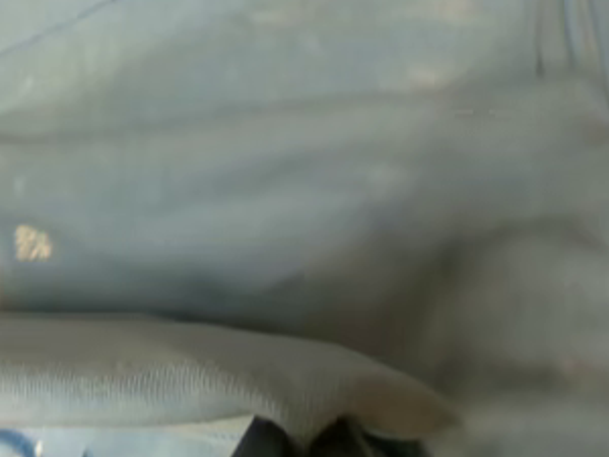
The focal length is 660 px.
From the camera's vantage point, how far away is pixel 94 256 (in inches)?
8.57

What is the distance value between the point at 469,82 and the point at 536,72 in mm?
18

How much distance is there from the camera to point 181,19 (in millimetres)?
196

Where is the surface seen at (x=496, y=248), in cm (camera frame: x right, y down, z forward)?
(5.4, 0.6, 18.8)

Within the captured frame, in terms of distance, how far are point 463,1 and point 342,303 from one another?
9.4cm

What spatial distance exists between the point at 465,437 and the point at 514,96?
0.099 meters

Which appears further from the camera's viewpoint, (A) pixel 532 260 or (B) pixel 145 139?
(B) pixel 145 139

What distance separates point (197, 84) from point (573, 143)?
11.0 centimetres

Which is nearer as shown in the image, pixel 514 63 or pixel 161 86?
pixel 514 63

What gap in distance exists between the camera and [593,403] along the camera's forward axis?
0.616 ft

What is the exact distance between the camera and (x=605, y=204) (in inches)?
7.06

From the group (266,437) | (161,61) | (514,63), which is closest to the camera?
(266,437)

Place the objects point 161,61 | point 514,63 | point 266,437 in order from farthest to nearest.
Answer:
point 161,61
point 514,63
point 266,437

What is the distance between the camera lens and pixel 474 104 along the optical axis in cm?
18.3

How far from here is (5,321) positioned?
220mm

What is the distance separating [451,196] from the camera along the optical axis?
0.188m

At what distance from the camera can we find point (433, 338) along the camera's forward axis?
19.5 cm

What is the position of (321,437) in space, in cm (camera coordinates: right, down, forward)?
(0.2, 2.6, 8.3)

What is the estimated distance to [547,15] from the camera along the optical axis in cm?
17.6

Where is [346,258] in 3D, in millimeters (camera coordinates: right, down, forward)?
(12, 9, 198)

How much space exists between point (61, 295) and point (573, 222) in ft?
0.536

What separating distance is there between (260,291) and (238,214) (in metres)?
0.025

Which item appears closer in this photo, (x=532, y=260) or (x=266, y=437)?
(x=266, y=437)
